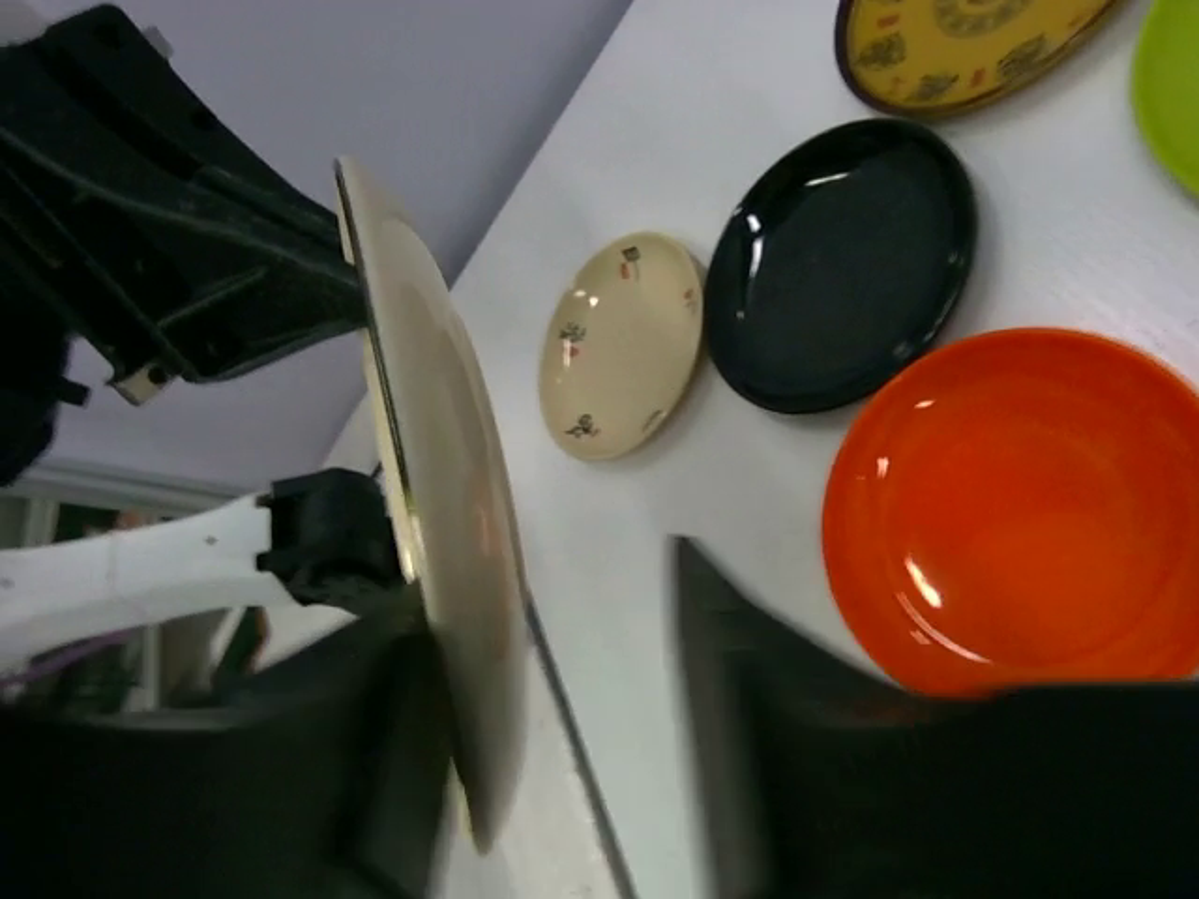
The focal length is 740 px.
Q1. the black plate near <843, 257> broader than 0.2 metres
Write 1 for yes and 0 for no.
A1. 0

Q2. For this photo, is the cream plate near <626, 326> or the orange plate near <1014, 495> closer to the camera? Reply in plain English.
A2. The orange plate is nearer the lens.

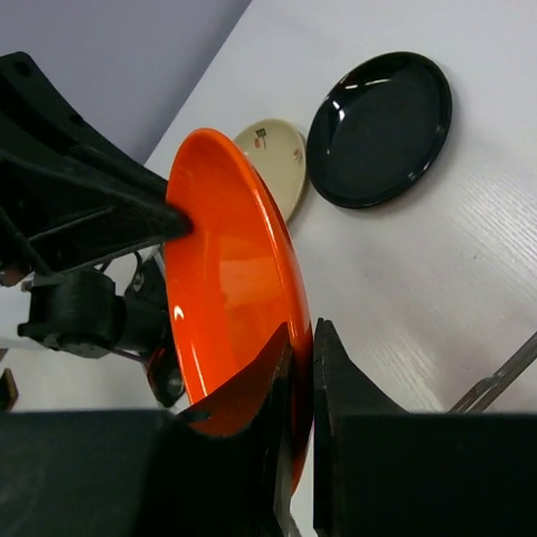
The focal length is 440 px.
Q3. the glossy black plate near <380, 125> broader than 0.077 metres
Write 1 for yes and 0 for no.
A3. 1

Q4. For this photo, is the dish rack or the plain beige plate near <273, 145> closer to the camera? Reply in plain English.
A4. The dish rack is nearer the lens.

